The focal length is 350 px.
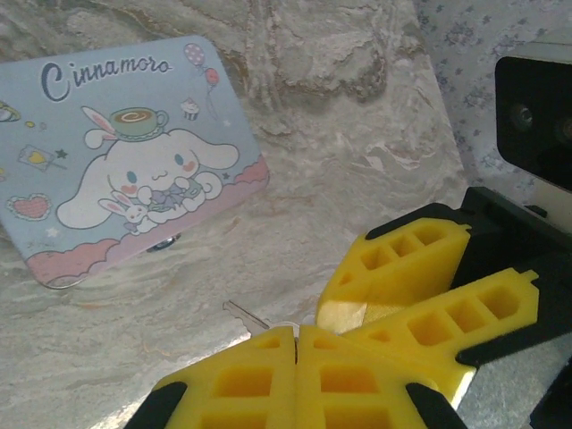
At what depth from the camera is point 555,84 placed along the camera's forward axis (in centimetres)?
10.3

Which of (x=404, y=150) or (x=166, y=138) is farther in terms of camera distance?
(x=404, y=150)

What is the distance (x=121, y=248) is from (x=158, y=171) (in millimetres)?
57

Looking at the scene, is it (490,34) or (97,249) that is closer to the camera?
(97,249)

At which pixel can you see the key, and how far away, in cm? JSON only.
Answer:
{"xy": [246, 315], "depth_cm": 34.0}

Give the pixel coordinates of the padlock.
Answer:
(164, 243)

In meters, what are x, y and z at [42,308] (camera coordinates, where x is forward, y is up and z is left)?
(0.251, -0.068, 0.179)

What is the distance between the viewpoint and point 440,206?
0.15 metres

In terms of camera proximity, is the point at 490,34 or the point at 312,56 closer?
the point at 312,56

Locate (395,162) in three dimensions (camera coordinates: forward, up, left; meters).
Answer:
(0.511, 0.077, -0.153)

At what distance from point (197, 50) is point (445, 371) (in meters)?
0.26

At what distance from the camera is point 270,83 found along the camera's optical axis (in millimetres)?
396

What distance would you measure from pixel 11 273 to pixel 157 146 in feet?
0.45

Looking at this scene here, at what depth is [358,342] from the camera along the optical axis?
0.10 meters

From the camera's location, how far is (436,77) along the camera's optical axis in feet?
2.19

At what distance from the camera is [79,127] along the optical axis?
0.696 feet

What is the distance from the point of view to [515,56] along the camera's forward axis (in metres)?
0.11

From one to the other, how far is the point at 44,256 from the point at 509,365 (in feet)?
0.73

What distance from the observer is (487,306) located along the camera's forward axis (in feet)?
0.36
